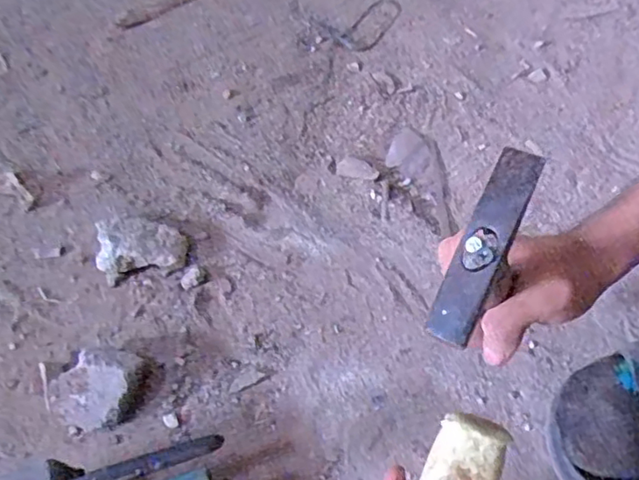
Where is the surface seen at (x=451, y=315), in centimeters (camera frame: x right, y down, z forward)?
(5.5, 3.1, 24.9)

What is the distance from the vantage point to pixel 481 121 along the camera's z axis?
63.3cm

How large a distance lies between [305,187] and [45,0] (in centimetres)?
46.4

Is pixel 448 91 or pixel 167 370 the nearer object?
pixel 167 370

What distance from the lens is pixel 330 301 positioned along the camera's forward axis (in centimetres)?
53.1

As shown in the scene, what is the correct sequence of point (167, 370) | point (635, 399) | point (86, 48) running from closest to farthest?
1. point (635, 399)
2. point (167, 370)
3. point (86, 48)

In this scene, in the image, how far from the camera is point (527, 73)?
663 mm

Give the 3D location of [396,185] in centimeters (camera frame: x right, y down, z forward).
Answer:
(7.5, -5.4, 59.1)

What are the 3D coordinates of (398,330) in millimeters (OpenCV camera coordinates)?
(68, 78, 514)

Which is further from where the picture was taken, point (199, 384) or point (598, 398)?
point (199, 384)

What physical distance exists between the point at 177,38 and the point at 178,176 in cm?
20.4

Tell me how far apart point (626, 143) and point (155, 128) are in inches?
19.38

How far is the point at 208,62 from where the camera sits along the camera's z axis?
2.265ft

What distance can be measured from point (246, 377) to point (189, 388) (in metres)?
0.047

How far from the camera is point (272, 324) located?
0.521 meters

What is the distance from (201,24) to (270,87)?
0.435 feet

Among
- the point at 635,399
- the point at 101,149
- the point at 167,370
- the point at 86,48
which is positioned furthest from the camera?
the point at 86,48

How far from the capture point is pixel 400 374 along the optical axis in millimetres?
495

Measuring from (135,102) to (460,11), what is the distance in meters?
0.399

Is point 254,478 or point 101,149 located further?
point 101,149

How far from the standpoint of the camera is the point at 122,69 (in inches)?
28.01

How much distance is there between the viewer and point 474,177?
599 millimetres

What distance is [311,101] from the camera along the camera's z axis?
2.186 feet
